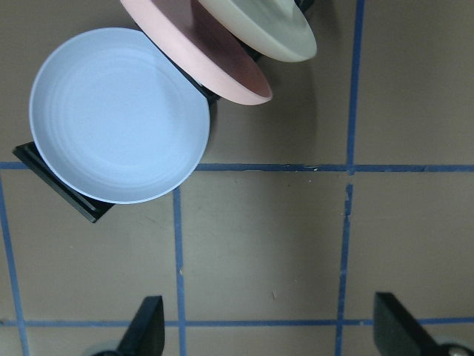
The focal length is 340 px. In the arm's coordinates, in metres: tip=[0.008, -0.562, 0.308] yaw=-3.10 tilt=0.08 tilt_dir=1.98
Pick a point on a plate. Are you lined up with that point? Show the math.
Plate: pixel (119, 122)
Going straight down, the gripper lands at: (243, 178)
Offset right in the picture: about -0.155 m
Offset up in the picture: about 0.081 m
Picture right, in the arm's axes = (cos(yaw), sin(yaw)) = (cos(-3.10), sin(-3.10)) = (-0.999, -0.042)
Picture up, in the arm's axes = (-sin(yaw), cos(yaw)) = (0.042, -0.999)
Move = offset right * picture right + offset up * picture up = -0.155 * (-0.999, -0.042) + 0.081 * (0.042, -0.999) = (0.158, -0.074) m
Target = tip + move = (0.008, -0.562) + (0.158, -0.074) = (0.166, -0.636) m
Distance to move = sqrt(0.158^2 + (-0.074)^2) = 0.174 m
Lined up (within 0.02 m)? 0.174 >= 0.02, so no
